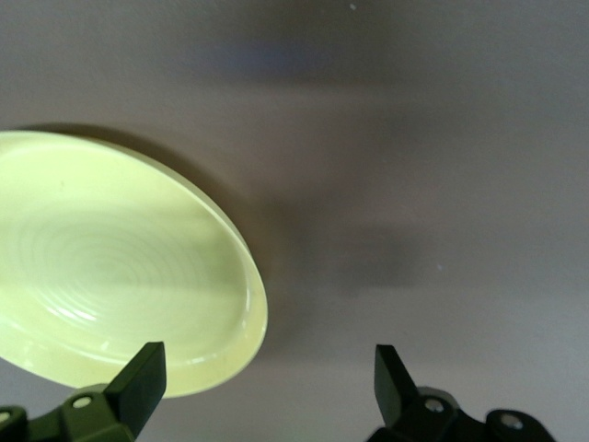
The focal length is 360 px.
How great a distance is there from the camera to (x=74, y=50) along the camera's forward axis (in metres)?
0.144

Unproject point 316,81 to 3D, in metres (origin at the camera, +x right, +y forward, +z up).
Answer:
(0.008, 0.148, 0.059)

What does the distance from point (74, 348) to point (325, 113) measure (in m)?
0.227

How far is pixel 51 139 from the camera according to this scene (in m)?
0.159

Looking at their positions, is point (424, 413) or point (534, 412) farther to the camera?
point (534, 412)

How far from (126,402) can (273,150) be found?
0.114 m

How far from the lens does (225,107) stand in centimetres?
15.5

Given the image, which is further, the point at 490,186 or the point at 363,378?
the point at 363,378

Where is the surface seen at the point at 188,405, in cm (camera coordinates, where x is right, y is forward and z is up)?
(-8.5, 27.6, -14.3)

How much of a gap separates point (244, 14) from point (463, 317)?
201mm

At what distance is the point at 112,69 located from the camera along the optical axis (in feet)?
0.483

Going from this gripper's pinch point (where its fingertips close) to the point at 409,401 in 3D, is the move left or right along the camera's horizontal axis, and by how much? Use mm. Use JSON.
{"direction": "right", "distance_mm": 46}

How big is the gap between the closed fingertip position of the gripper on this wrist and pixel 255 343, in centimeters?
5.1

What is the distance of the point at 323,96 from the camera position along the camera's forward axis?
5.95 inches

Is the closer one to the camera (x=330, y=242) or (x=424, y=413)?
(x=424, y=413)

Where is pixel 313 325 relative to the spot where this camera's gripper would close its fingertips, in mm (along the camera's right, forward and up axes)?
(21, 61, -5)

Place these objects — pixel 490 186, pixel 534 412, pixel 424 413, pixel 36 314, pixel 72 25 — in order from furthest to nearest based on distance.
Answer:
1. pixel 534 412
2. pixel 36 314
3. pixel 490 186
4. pixel 72 25
5. pixel 424 413

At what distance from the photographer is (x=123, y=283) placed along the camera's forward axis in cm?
20.8

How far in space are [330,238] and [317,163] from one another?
4.4 cm

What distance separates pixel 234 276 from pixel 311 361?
0.294 feet

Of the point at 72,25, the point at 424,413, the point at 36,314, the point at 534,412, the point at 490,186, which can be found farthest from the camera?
the point at 534,412

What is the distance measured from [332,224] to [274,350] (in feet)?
0.347

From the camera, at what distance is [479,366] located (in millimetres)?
240

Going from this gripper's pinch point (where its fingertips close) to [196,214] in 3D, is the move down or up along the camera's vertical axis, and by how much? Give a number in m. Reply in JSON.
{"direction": "up", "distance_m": 0.064}

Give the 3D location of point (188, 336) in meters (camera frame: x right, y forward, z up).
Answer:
(-0.071, 0.230, -0.074)

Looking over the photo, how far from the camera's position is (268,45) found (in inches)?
5.57

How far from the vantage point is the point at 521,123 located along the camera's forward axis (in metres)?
0.153
